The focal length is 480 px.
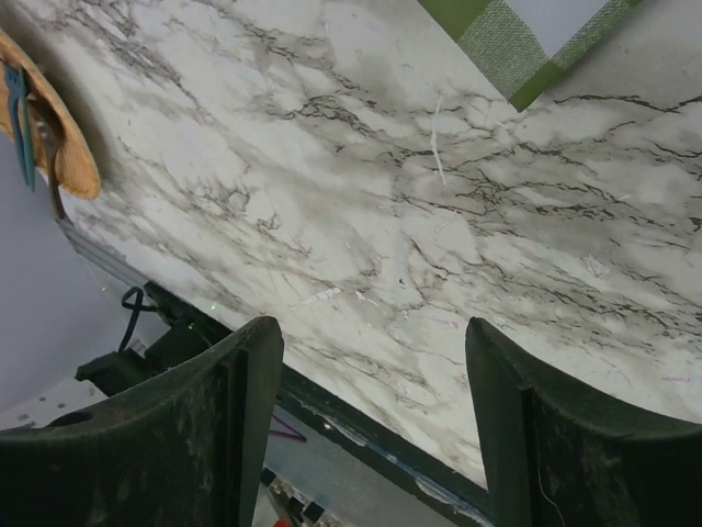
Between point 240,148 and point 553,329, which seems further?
point 240,148

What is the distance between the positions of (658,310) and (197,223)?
33.9 cm

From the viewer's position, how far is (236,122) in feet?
0.92

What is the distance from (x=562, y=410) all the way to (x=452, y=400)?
271 mm

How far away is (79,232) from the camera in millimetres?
661

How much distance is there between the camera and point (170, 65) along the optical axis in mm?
286

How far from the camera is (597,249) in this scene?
18.2 centimetres

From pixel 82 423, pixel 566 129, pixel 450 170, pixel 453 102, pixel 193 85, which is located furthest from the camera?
pixel 193 85

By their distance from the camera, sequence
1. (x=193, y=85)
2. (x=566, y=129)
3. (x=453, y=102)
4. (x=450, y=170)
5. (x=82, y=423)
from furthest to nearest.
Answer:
(x=193, y=85), (x=450, y=170), (x=453, y=102), (x=566, y=129), (x=82, y=423)

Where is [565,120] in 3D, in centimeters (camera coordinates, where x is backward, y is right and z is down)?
(-15.9, 7.4, -4.9)

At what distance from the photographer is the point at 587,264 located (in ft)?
0.62

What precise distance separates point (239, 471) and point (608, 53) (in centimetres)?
15.4

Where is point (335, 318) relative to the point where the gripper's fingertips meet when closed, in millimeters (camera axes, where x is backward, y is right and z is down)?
(-212, -18, 22)

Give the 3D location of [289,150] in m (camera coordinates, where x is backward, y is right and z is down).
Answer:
(-0.267, -0.034, -0.062)

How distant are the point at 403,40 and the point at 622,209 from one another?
0.10 metres

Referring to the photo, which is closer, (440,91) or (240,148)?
(440,91)

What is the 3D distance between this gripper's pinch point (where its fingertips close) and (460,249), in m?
0.10

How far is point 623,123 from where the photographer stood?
5.79 inches

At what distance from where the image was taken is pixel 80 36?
330 mm

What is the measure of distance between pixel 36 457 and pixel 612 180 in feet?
0.57

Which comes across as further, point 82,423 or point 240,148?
point 240,148

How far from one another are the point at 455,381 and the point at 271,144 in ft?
0.62

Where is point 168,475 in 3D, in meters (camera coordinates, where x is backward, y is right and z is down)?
(-0.076, -0.028, 0.033)

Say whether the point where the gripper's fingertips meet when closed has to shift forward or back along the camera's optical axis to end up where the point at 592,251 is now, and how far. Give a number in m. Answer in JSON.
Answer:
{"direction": "forward", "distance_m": 0.034}

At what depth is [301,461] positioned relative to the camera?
717 mm

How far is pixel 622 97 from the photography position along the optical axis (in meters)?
0.14

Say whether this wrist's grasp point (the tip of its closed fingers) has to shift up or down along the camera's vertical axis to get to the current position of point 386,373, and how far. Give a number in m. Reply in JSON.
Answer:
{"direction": "down", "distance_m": 0.065}
